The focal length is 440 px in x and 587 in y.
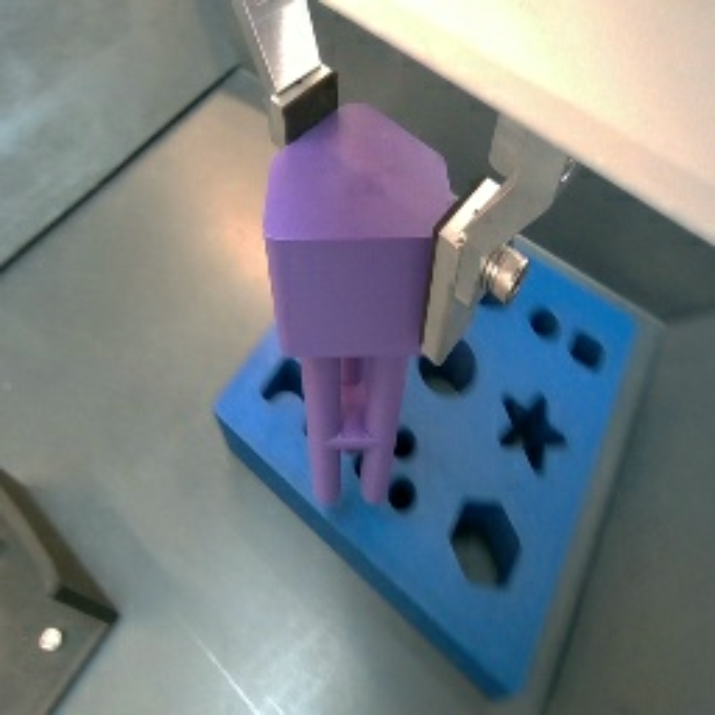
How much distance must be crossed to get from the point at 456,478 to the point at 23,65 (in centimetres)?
48.7

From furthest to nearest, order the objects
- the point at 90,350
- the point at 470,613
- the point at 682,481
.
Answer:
the point at 90,350, the point at 682,481, the point at 470,613

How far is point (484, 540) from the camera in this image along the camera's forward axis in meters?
0.310

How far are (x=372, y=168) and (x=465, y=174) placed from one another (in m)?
0.355

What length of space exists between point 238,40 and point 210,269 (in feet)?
0.879

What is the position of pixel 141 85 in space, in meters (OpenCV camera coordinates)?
(-0.235, -0.231, 0.488)

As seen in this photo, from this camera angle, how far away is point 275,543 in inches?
12.34

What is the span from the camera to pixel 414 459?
11.28 inches

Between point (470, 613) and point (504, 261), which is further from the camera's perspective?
point (470, 613)

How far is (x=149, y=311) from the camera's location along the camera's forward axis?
0.400 metres

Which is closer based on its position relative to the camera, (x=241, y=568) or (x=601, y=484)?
(x=241, y=568)

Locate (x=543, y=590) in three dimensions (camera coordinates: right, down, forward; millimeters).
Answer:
(113, 102, 253)

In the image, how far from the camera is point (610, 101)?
6.1 centimetres

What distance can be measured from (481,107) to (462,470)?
265 mm

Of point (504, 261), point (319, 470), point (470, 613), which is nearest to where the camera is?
point (504, 261)

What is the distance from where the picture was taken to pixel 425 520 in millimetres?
270

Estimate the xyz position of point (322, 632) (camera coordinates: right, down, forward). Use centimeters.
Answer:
(-1.8, 13.8, 28.9)

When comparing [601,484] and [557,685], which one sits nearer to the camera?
[557,685]

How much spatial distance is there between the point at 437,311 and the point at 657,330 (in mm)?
368

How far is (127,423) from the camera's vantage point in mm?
354

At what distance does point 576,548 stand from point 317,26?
0.448 m

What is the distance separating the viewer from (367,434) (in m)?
0.194

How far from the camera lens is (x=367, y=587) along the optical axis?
300 mm
